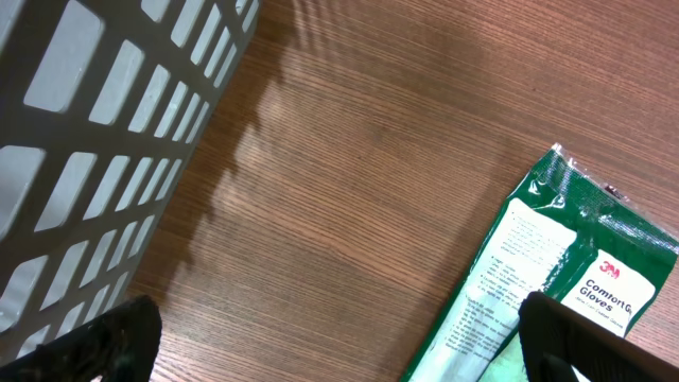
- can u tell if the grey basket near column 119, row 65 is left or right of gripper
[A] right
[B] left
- B
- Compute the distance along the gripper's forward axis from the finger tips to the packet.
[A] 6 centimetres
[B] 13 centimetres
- B
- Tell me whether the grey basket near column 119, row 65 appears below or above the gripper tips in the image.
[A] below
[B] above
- B
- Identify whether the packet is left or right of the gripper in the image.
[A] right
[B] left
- A
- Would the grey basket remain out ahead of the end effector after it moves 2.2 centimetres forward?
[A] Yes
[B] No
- A
